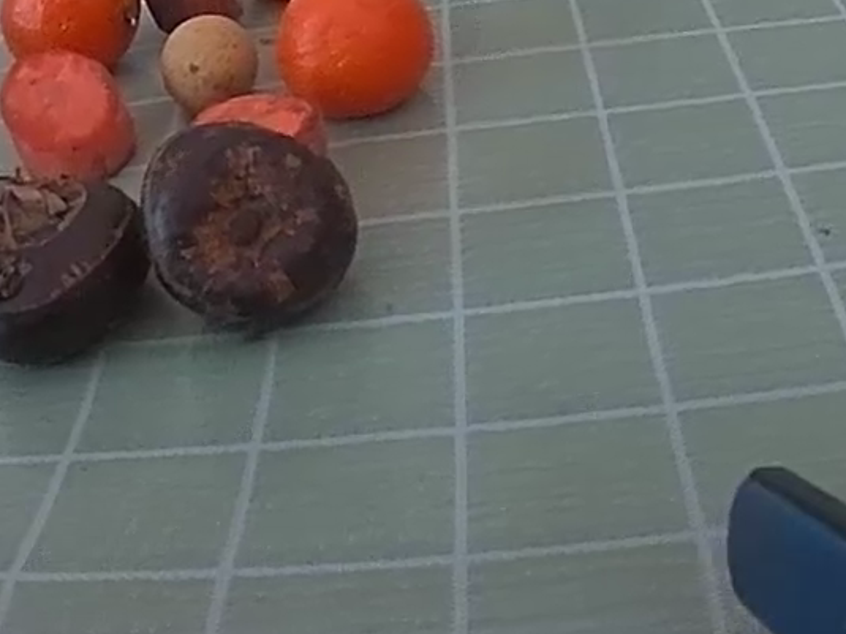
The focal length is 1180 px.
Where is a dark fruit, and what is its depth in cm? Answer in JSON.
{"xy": [252, 226], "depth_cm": 22.7}
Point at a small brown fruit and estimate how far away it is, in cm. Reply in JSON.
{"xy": [207, 62], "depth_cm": 29.8}
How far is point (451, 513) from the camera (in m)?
0.19
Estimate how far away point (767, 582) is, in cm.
11.5
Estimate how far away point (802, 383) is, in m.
0.20
